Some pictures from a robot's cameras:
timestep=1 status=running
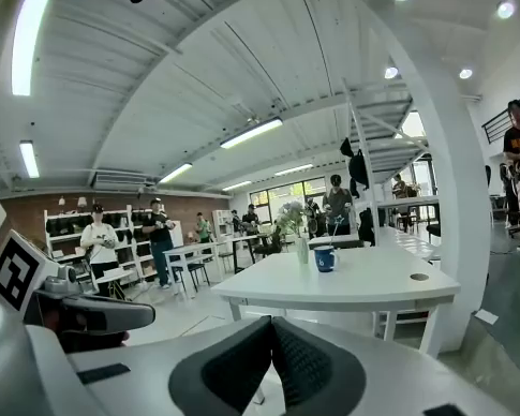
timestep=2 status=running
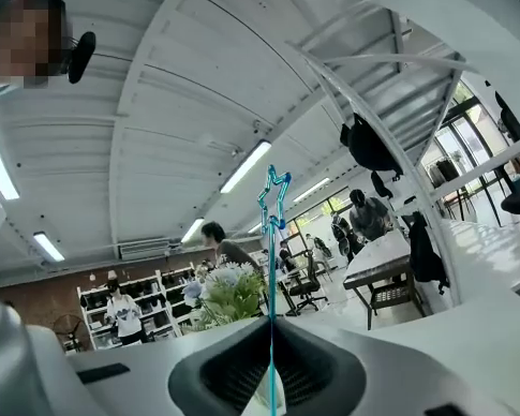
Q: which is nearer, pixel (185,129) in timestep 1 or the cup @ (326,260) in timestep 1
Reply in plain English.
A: The cup @ (326,260) in timestep 1 is the nearer one.
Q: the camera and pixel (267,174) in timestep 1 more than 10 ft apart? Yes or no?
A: yes
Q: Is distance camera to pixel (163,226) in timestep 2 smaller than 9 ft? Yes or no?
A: no
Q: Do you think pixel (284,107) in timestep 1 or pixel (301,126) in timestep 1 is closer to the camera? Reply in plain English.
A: Closer: pixel (284,107) in timestep 1
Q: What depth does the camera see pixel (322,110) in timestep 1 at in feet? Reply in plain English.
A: The depth is 8.5 ft.
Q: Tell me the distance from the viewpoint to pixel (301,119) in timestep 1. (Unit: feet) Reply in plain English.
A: That's 10.9 ft.
